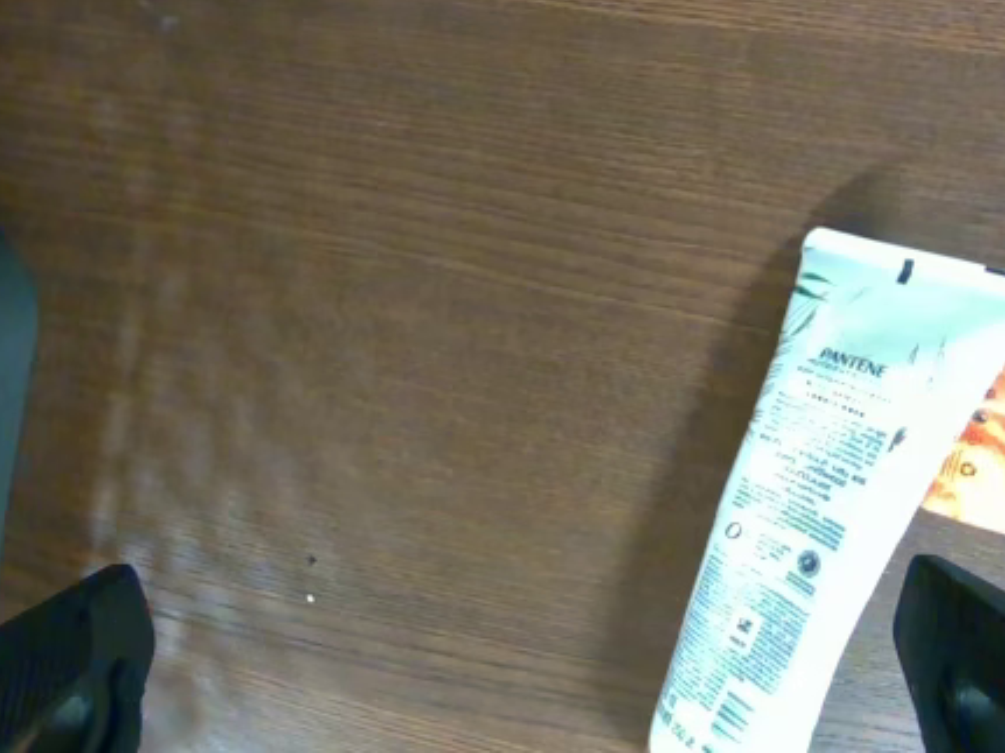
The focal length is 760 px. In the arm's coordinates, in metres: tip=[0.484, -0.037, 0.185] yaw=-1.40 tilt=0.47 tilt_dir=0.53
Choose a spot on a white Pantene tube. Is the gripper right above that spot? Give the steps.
White Pantene tube: pixel (908, 320)
Where the gripper would land: (613, 415)
Error right in the image ≈ 0.091 m
Error up in the image ≈ 0.036 m
Image right, in the arm's axes = (cos(yaw), sin(yaw)) = (cos(-1.40), sin(-1.40)) = (0.170, -0.985)
Image up, in the arm's axes = (-sin(yaw), cos(yaw)) = (0.985, 0.170)
Move = error right * image right + error up * image up = 0.091 * (0.170, -0.985) + 0.036 * (0.985, 0.170) = (0.051, -0.084) m
New position = tip + move = (0.484, -0.037) + (0.051, -0.084) = (0.535, -0.121) m
Length of the move = sqrt(0.051^2 + (-0.084)^2) = 0.098 m
Lined up (within 0.02 m)? 0.098 >= 0.02, so no
